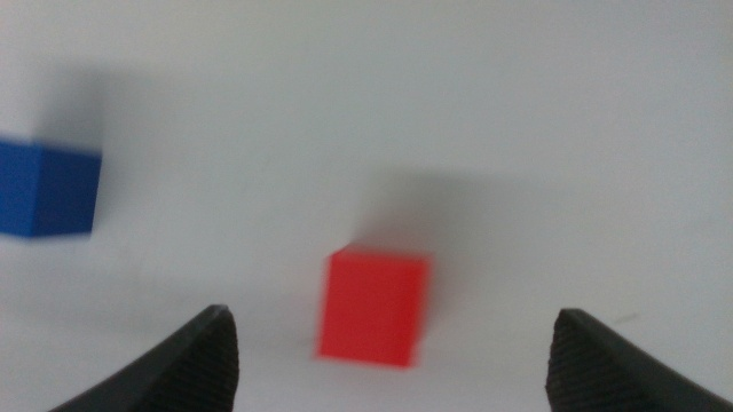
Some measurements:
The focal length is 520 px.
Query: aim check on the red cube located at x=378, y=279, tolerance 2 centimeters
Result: nope
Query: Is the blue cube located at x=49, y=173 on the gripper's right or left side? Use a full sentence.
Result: Compared with the jaws, the blue cube located at x=49, y=173 is off to the left.
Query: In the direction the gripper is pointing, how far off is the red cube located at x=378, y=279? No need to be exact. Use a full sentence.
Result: The forward distance from the fingertips along the gripper's axis to the red cube located at x=378, y=279 is 11 centimeters.
